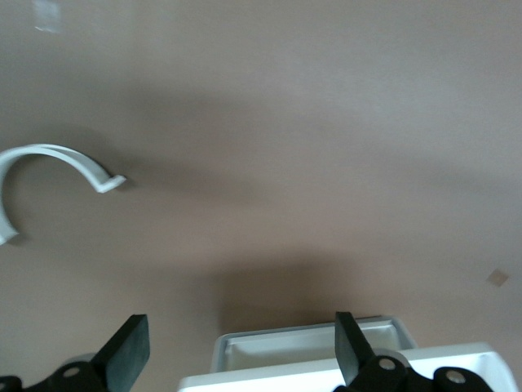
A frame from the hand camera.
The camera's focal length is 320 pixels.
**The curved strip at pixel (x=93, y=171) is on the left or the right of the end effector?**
For the curved strip at pixel (x=93, y=171), it's left.

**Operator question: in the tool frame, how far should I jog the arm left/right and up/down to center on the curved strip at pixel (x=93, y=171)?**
Go 19.9 cm left and 7.6 cm up.

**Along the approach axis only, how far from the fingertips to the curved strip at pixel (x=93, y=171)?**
Around 22.9 cm forward.

